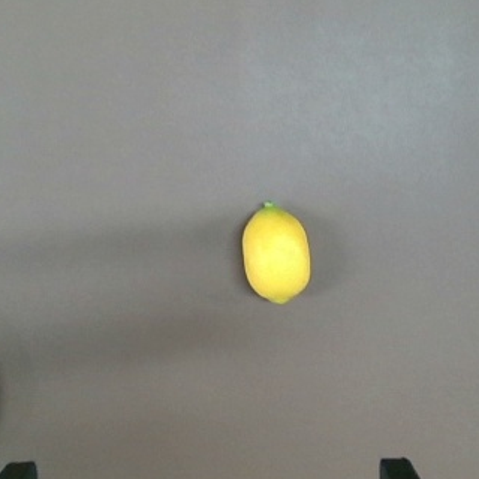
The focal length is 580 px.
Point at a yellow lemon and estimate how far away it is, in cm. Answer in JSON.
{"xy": [277, 258], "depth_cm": 50.2}
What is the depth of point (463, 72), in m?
0.527
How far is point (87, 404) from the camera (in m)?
0.596
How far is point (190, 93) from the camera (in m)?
0.539
